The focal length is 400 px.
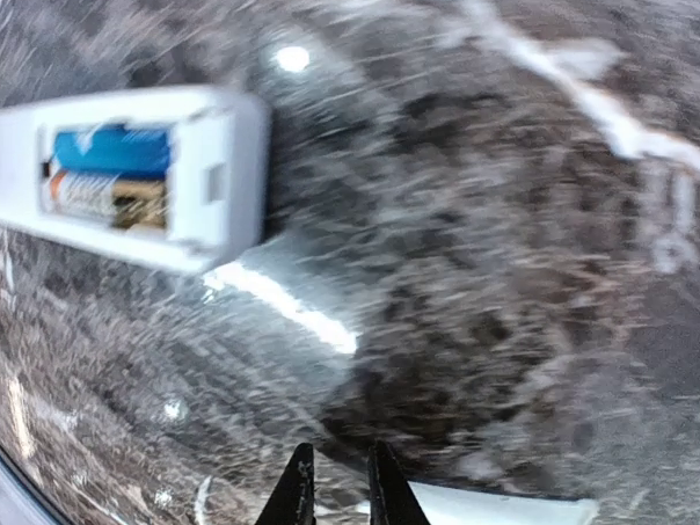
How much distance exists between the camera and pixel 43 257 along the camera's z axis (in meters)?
0.119

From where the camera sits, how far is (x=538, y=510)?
0.285 feet

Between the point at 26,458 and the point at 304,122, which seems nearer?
the point at 304,122

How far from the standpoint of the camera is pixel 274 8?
0.074 m

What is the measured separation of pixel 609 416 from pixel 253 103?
0.345ft

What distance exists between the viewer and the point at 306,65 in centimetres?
7.5

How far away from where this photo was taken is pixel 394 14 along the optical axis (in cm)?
6.8

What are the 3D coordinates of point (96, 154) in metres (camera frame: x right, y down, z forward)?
(-0.056, -0.024, 0.073)

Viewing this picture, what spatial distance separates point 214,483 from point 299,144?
0.382 feet

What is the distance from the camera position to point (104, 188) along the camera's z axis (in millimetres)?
75

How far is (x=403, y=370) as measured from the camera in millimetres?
87

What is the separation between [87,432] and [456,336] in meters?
0.166

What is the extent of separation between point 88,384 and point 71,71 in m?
0.116

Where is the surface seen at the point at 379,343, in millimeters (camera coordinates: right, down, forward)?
(7, 18, 87)

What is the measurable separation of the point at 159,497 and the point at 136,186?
0.456 ft

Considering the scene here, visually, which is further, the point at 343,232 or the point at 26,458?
the point at 26,458

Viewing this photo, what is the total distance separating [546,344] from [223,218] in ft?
0.230

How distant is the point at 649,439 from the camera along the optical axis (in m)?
0.073

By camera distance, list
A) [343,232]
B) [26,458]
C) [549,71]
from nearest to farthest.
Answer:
[549,71]
[343,232]
[26,458]

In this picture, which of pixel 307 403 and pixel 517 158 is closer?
pixel 517 158

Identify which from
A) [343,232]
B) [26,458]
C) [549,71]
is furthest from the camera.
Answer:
[26,458]

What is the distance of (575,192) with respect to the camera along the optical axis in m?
0.067

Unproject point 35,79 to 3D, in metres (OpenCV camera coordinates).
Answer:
(-0.112, -0.065, 0.100)
